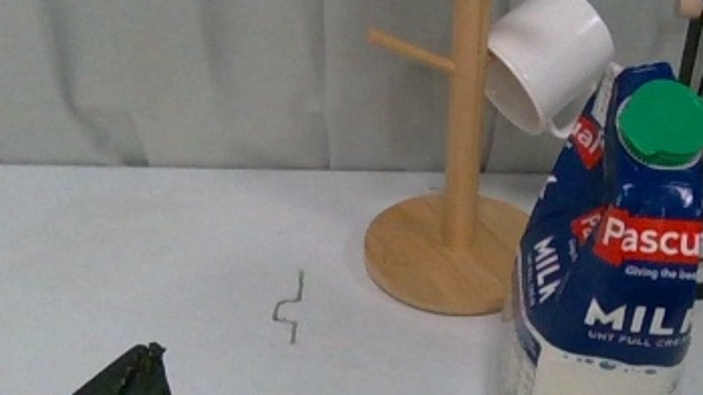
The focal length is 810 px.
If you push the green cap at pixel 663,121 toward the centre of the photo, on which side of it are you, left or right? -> right
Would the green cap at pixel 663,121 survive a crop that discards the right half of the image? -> no
